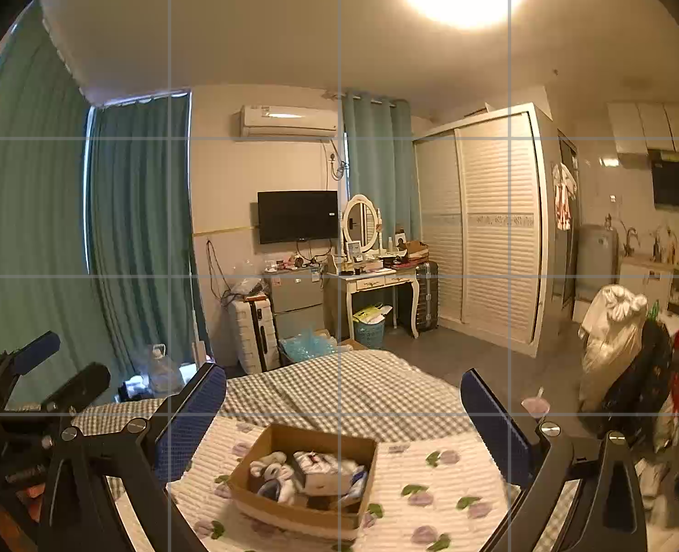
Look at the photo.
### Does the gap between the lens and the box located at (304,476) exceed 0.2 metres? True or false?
True

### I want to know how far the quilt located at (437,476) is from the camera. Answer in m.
About 0.43 metres.

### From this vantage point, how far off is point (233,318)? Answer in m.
Maybe 1.97 metres.

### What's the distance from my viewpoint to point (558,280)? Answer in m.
It's roughly 1.94 metres from the lens.

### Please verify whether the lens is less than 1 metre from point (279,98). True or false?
False

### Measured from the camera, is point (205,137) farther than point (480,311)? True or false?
False

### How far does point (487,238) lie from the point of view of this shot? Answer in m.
I'd say 2.21 metres.

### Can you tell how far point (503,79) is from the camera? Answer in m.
Around 1.86 metres.

